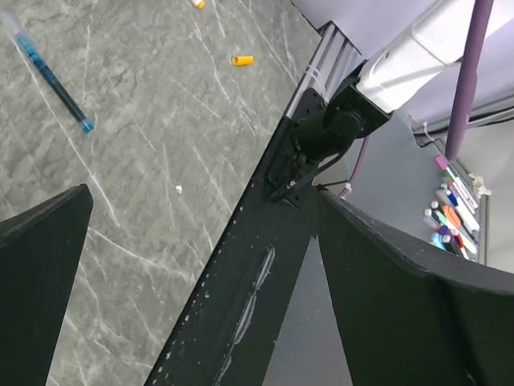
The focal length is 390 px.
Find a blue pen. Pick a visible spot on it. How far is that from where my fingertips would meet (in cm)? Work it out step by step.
Where the fingertips would meet: pixel (202, 198), depth: about 14.9 cm
Blue pen: pixel (19, 35), depth: about 37.7 cm
Ahead = object depth - fingertip depth = 37.7 - 14.9 = 22.8 cm
Right of the fingertips: about -19.0 cm
Down from the fingertips: about -13.2 cm
Total distance = sqrt(ahead^2 + right^2 + down^2) = sqrt(22.8^2 + (-19.0)^2 + (-13.2)^2) = 32.5 cm
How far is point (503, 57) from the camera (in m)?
0.637
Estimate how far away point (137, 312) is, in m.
0.365
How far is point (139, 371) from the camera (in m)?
0.351
